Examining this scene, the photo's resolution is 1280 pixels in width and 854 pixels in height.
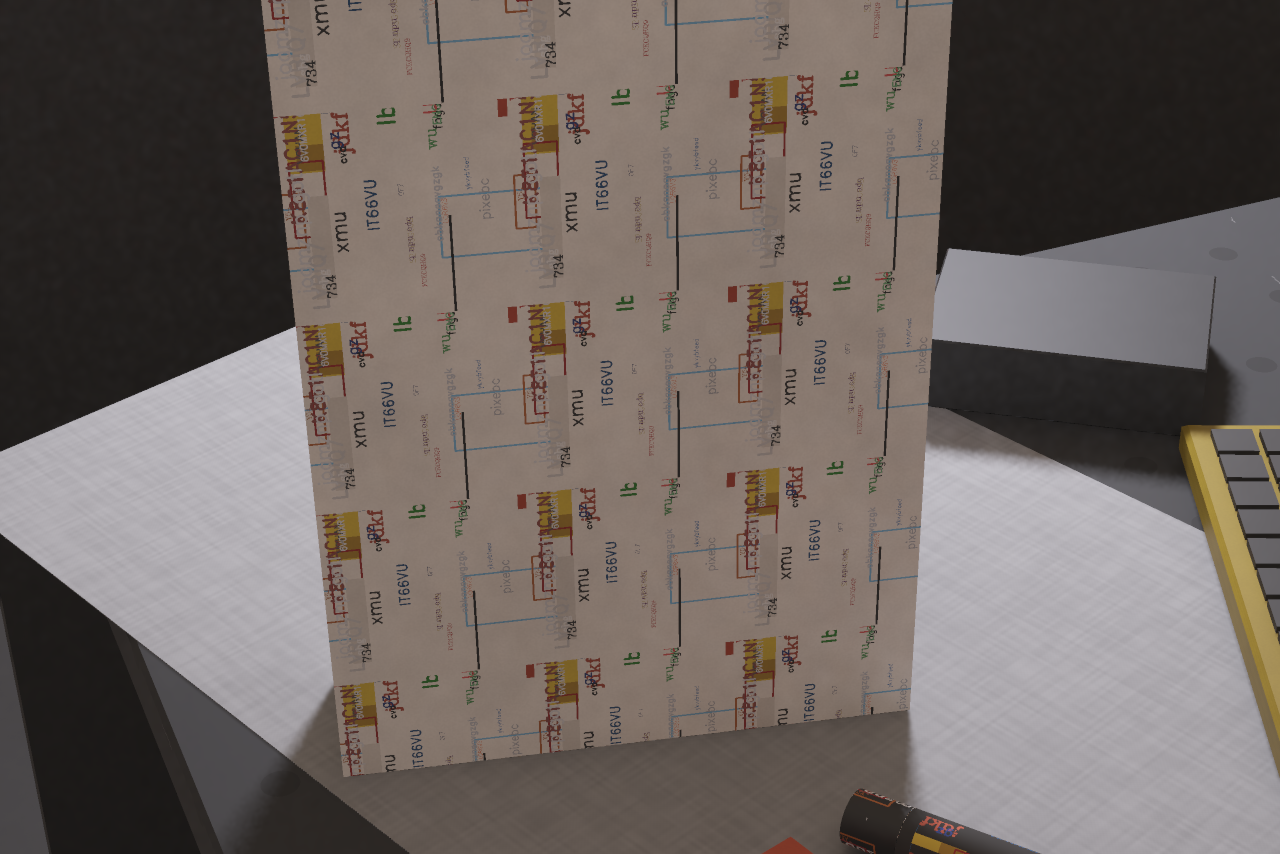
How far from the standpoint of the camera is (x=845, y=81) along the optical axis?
660 millimetres

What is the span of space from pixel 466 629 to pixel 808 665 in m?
0.117

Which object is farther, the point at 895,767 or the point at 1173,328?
the point at 1173,328

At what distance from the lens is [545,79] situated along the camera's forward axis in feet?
2.115

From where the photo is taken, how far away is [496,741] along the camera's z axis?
76.4cm

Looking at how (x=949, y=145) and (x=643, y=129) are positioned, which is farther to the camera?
(x=949, y=145)

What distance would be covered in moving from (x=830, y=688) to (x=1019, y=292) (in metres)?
0.263

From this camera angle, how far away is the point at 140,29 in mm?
1184

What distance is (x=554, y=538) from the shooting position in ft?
2.382

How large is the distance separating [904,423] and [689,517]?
0.243ft

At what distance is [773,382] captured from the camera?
0.709 meters

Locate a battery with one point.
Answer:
[912,830]

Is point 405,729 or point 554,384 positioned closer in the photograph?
point 554,384

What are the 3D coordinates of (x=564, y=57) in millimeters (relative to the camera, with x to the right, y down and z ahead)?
(-21, -103, 642)

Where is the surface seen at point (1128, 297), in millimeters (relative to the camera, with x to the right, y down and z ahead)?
(205, -54, 969)

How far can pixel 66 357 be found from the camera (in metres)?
1.257

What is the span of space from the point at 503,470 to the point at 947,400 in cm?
29.7

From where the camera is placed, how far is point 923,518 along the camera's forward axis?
0.887m
